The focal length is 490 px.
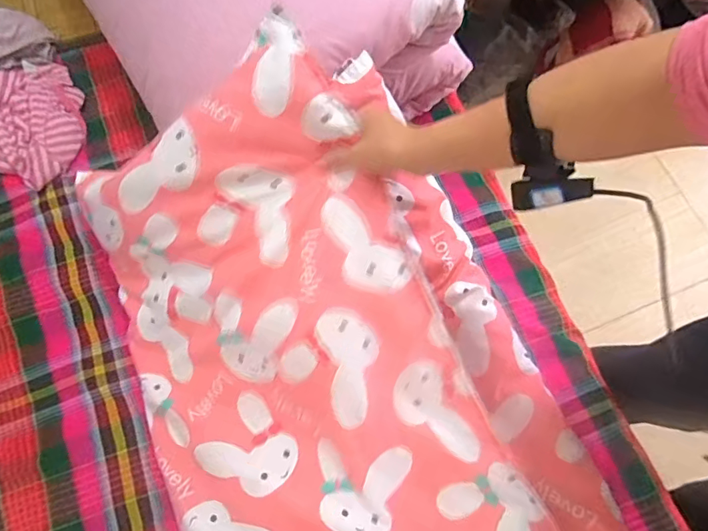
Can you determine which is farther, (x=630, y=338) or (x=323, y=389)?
(x=630, y=338)

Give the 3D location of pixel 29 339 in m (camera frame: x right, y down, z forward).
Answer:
(-0.508, 0.115, 0.746)

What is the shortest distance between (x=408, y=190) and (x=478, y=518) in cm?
40.8

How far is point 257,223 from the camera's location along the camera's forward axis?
0.587 meters

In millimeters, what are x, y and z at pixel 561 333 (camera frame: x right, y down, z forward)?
(318, 104, 755)

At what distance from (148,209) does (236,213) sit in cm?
11.4

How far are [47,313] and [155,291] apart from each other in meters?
0.231

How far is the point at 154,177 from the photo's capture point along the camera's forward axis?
1.894 ft

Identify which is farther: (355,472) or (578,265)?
(578,265)

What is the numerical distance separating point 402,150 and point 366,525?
434mm

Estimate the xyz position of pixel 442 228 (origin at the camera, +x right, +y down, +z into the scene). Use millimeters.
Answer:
(120, -51, 666)

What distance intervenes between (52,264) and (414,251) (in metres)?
0.586

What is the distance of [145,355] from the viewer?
67.4 cm

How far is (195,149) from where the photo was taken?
0.560 meters

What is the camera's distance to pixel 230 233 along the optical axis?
595mm

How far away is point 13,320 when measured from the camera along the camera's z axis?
2.471ft

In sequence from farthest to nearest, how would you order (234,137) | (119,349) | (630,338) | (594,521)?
1. (630,338)
2. (119,349)
3. (594,521)
4. (234,137)

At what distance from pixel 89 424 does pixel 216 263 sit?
0.337 metres

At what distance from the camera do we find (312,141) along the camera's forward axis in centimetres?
55.6

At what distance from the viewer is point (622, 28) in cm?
112.0

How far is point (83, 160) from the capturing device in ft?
2.729

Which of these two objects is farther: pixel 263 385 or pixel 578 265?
pixel 578 265

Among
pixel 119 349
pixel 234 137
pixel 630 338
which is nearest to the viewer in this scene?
pixel 234 137
